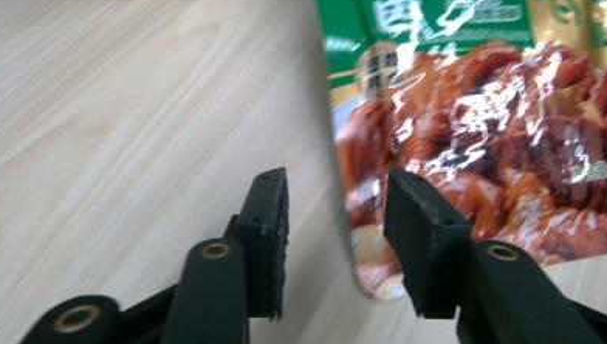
camera range to the packet at (476, 135): 14 cm
point (552, 22) depth: 16 cm
further back: point (273, 203) or point (233, 183): point (233, 183)
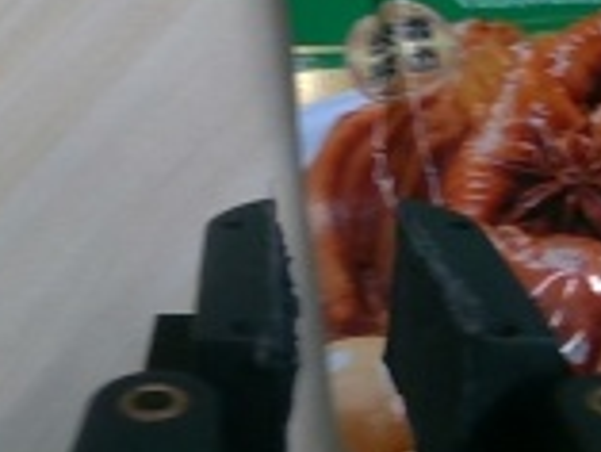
camera range to point (480, 293): 8 cm
point (204, 365) depth: 8 cm
further back: point (254, 231) or point (9, 51): point (9, 51)
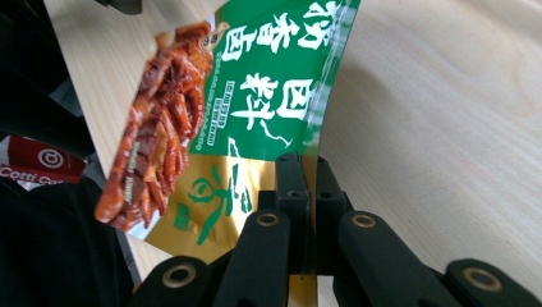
camera range to the packet at (256, 109): 16 cm
point (472, 200) depth: 13 cm
further back: point (298, 234) or point (472, 44): point (472, 44)
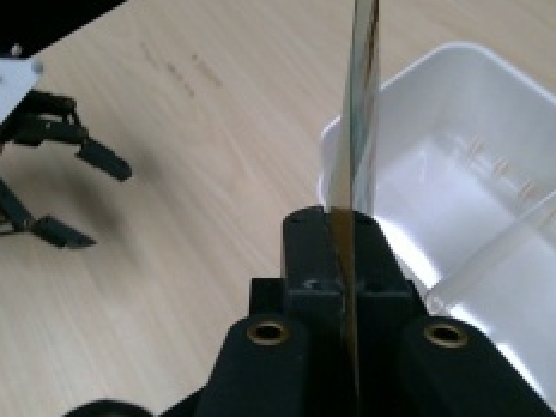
camera range to point (303, 334): 7 cm
point (490, 257) depth: 33 cm
further back: point (377, 180) or point (111, 37): point (111, 37)
